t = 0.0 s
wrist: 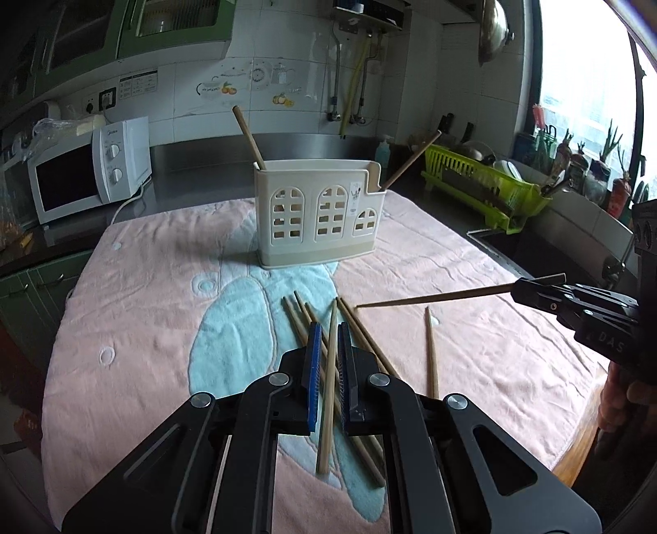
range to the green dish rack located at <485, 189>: 65.3 cm.
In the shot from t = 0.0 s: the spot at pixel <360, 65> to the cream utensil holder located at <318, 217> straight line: 103.7 cm.
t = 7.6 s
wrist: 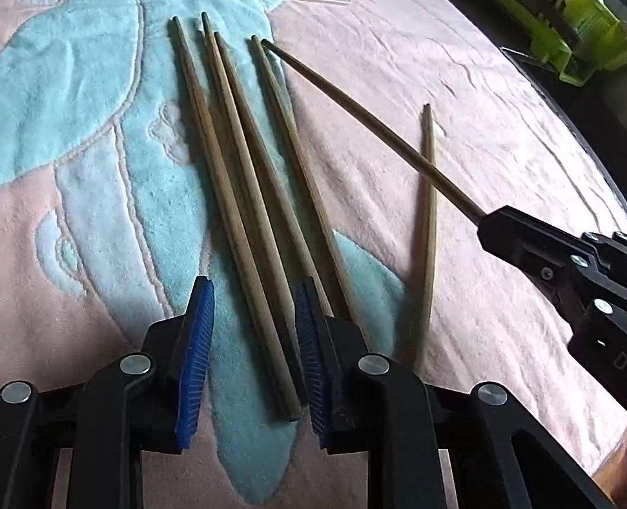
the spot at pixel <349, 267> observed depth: 17.8 cm.
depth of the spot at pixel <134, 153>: 16.1 cm.
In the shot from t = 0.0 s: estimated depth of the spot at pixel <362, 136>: 117.5 cm.
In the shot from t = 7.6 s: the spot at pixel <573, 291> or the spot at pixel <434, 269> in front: The spot at pixel <573, 291>.
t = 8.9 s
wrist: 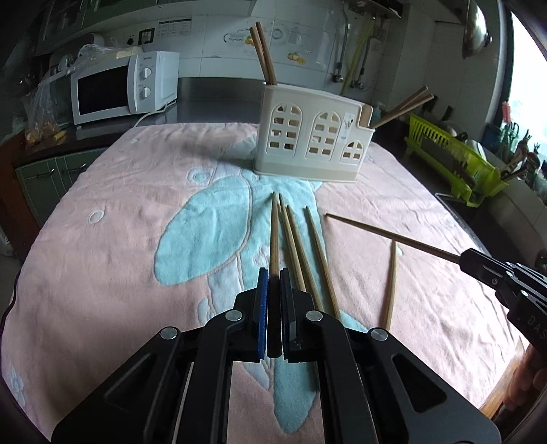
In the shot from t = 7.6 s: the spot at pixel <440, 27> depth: 38.8 cm.
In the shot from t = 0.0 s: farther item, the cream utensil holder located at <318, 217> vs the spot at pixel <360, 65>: The spot at pixel <360, 65>.
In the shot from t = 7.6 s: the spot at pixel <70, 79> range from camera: 16.3 cm.
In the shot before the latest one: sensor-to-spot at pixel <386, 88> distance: 26.6 cm.
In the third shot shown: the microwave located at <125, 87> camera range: 49.9 cm.
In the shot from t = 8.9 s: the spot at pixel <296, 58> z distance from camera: 85.0 cm.
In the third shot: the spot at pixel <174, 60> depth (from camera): 63.6 cm.
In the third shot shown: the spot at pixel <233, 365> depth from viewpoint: 12.8 cm.
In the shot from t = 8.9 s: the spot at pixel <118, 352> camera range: 10.6 cm.
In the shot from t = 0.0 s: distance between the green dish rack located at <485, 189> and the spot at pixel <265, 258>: 68.0 cm.
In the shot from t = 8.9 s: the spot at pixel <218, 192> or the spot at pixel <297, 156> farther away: The spot at pixel <297, 156>.
